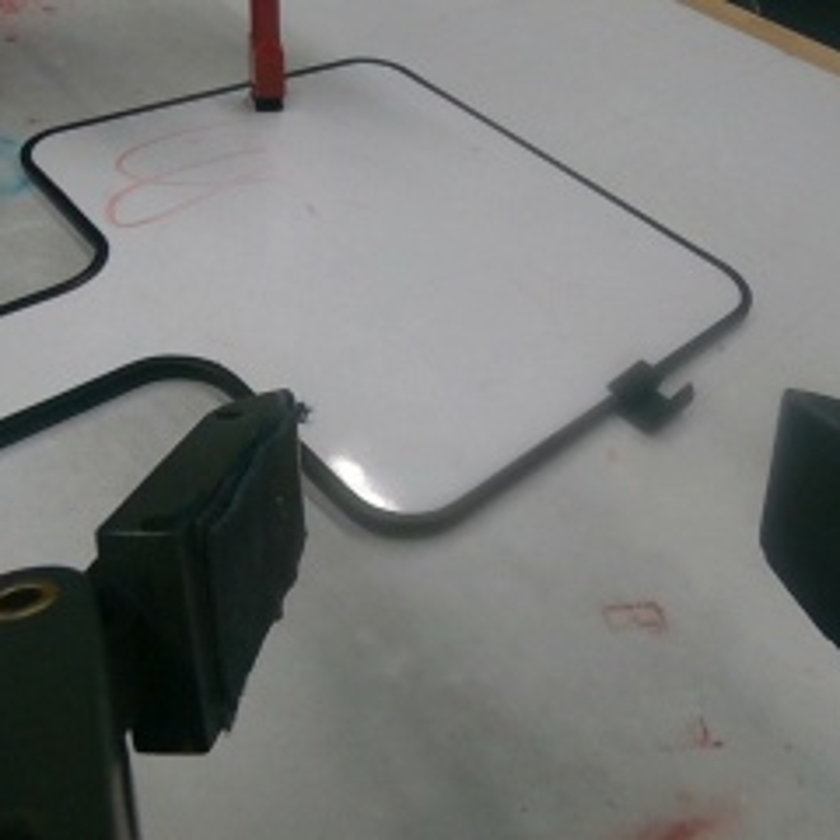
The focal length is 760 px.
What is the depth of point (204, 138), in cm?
26.8
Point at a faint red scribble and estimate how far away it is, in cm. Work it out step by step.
Pixel: (190, 166)
Endpoints: (114, 193), (253, 147)
Size in the image = sqrt((253 - 114)^2 + (193 - 147)^2) = 146 px
Actual size ≈ 5.1 cm
Distance from the camera = focal length * actual size / size in the image = 760 * 5.1 / 146 = 26.5 cm
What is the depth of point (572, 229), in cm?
26.0
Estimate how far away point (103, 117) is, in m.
0.27
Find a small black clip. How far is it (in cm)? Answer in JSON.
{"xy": [642, 407], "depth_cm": 20.9}
